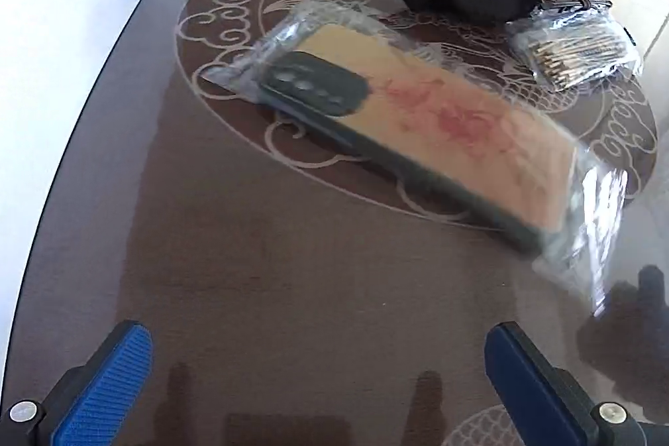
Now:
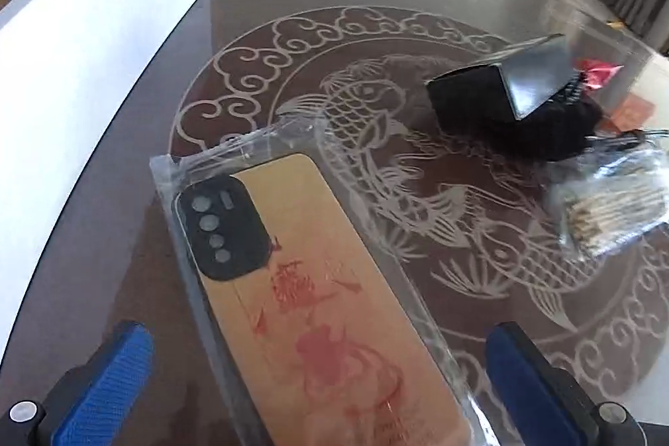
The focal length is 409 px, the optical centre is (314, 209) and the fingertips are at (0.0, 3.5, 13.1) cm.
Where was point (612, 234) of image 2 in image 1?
[579, 70]
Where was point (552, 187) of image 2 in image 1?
[515, 38]
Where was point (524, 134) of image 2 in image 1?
[480, 1]
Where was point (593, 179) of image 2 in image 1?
[550, 29]
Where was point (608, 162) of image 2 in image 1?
[560, 18]
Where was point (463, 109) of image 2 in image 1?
out of view
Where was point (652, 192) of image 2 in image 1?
[606, 39]
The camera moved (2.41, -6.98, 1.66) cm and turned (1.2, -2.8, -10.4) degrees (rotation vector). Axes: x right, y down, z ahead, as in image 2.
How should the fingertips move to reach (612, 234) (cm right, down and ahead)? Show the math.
In image 1: (579, 70)
Lens distortion: too large to triangulate
Estimated depth ≈ 19.8 cm
Right of the camera ≈ 17.9 cm
Down from the camera ≈ 1.5 cm
From the fingertips = (right, down, depth) - fingertips = (17.9, 1.5, 19.8) - (0.0, 3.5, 13.1) = (17.9, -2.0, 6.7) cm
Would closing now pinch that exact spot? no
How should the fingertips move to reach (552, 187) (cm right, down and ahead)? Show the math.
In image 1: (515, 38)
Lens distortion: too large to triangulate
Estimated depth ≈ 21.7 cm
Right of the camera ≈ 14.4 cm
Down from the camera ≈ -1.3 cm
From the fingertips = (right, down, depth) - fingertips = (14.4, -1.3, 21.7) - (0.0, 3.5, 13.1) = (14.4, -4.8, 8.6) cm
Would closing now pinch that exact spot? no
